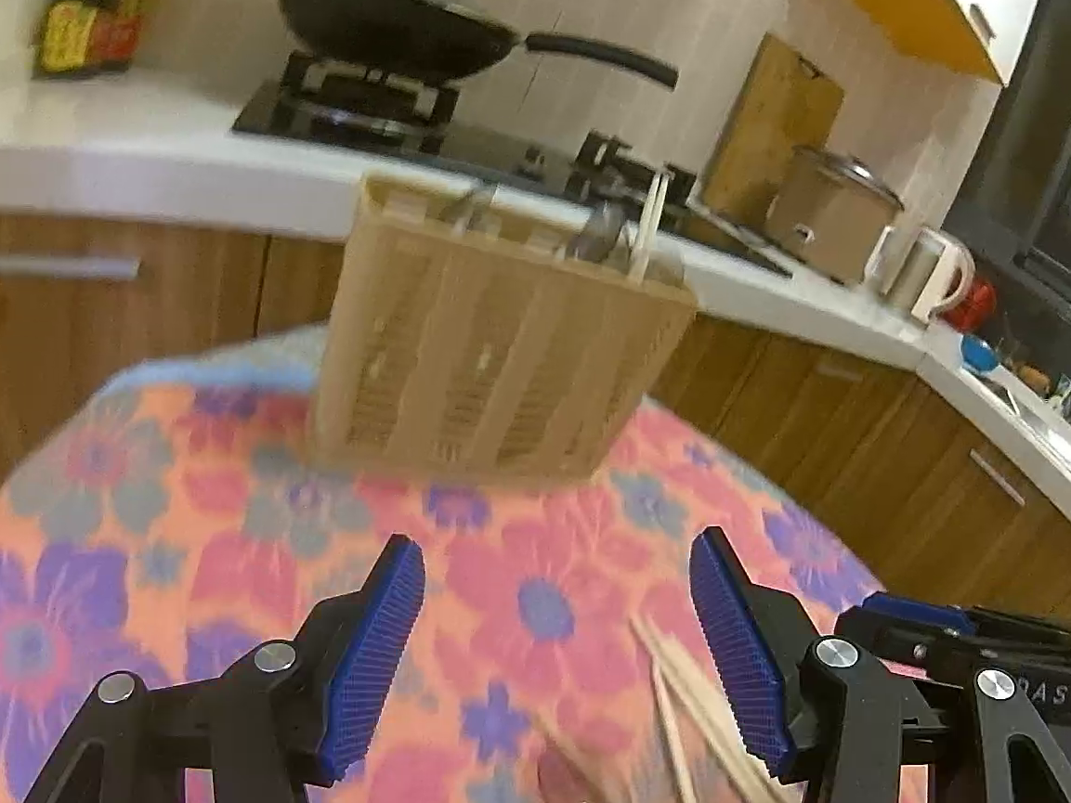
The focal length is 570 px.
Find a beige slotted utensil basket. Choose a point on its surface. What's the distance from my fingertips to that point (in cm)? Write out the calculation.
Where the fingertips would meet: at (557, 551), depth ≈ 13.1 cm
Beige slotted utensil basket: at (484, 355), depth ≈ 28.1 cm
Forward = object depth - fingertip depth = 28.1 - 13.1 = 15.0 cm
Right of the fingertips ≈ -3.6 cm
Down from the fingertips ≈ -5.9 cm
Distance = √(forward² + right² + down²) = √(15.0² + (-3.6)² + (-5.9)²) = 16.5 cm
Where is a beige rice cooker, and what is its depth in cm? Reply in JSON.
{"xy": [829, 216], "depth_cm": 101.7}
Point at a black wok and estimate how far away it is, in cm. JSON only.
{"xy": [401, 28], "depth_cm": 48.8}
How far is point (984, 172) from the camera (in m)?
1.358
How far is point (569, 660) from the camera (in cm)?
25.9
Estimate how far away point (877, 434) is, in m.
1.021
